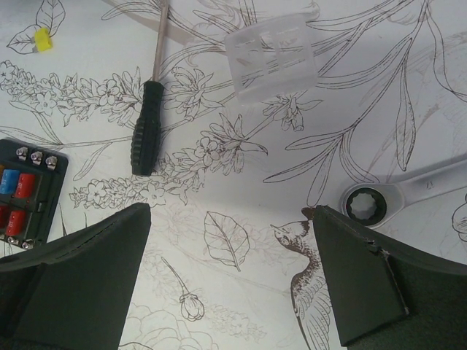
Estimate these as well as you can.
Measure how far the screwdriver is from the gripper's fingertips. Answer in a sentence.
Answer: The gap is 4.1 inches.
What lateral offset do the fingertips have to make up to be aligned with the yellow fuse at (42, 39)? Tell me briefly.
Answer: Probably 6.6 inches left.
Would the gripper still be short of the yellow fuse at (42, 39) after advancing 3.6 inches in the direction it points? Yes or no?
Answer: yes
